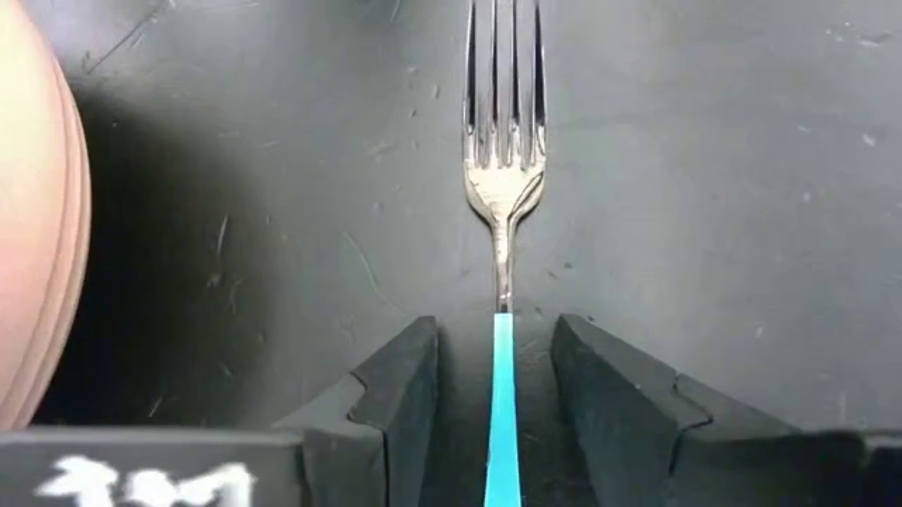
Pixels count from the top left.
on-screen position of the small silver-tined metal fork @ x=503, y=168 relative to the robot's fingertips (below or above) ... above
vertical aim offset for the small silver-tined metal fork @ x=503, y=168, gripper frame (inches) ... up: 1.4
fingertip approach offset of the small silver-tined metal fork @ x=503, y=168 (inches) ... 0.7
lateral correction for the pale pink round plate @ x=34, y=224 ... left
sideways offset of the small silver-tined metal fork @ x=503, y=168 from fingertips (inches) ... right: 0.1
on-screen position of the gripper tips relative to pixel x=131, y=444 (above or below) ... above
